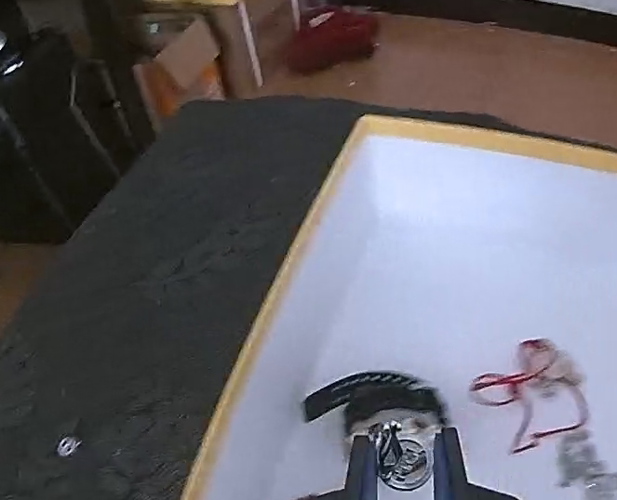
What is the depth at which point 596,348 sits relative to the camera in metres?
0.363

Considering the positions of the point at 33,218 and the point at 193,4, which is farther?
the point at 193,4

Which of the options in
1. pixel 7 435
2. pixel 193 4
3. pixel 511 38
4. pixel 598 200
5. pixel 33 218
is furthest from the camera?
pixel 511 38

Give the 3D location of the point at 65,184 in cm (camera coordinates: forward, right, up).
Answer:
(109.6, -50.1, 14.1)

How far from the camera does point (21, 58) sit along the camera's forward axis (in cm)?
94.3

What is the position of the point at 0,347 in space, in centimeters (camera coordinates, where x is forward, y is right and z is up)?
(46.3, -28.4, -8.0)

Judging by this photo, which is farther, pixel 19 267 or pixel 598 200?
pixel 19 267

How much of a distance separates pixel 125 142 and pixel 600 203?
106.9 cm

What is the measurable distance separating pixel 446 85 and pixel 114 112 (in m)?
0.810

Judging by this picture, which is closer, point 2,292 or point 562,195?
point 562,195

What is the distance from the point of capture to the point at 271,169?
1.810ft

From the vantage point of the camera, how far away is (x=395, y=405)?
34.9cm

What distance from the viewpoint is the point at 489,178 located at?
0.397 m

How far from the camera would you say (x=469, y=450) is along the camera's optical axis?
0.334 metres

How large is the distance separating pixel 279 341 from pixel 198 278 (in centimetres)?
16.5

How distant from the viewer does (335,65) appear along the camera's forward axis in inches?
59.87

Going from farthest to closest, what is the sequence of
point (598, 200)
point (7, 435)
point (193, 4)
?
point (193, 4)
point (7, 435)
point (598, 200)

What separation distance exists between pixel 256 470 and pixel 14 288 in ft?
3.455

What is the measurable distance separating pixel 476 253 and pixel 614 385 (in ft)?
0.489

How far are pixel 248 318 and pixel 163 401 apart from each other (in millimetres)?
91

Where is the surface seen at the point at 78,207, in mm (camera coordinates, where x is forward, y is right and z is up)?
(1146, -490, 97)

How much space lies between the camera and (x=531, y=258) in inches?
16.62

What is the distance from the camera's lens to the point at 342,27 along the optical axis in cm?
147.9
